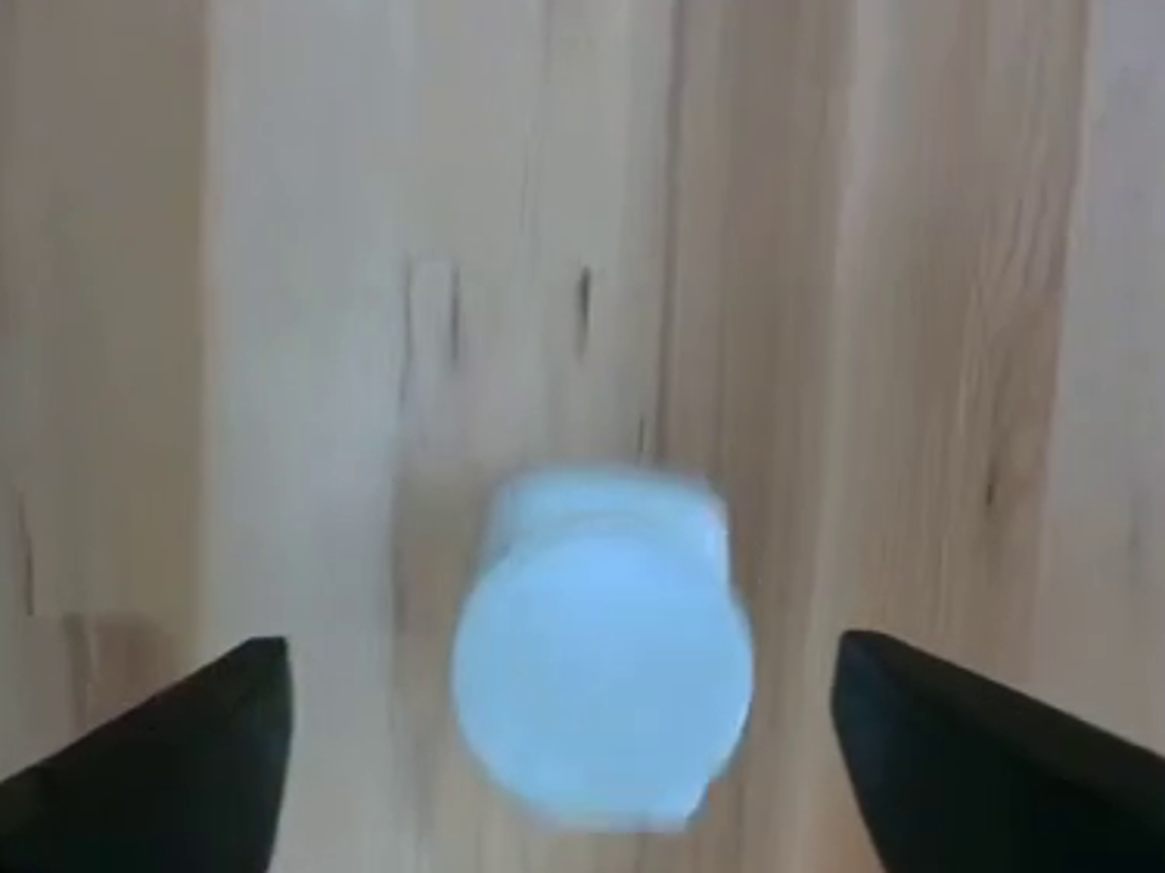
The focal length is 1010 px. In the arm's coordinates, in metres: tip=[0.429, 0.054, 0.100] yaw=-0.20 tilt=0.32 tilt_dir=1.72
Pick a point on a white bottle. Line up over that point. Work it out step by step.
White bottle: at (601, 641)
Where the gripper would land: (567, 652)
Offset right in the image ≈ 0.004 m
Offset up in the image ≈ 0.001 m
Image right, in the arm's axes = (cos(yaw), sin(yaw)) = (cos(-0.20), sin(-0.20)) = (0.980, -0.199)
Image up, in the arm's axes = (-sin(yaw), cos(yaw)) = (0.199, 0.980)
Move = offset right · image right + offset up · image up = 0.004 · (0.980, -0.199) + 0.001 · (0.199, 0.980) = (0.004, 0.000) m
New position = tip + move = (0.429, 0.054) + (0.004, 0.000) = (0.433, 0.054) m
Distance to move = √(0.004² + 0.000²) = 0.004 m
Lined up already (within 0.02 m)? 0.004 < 0.02, so yes
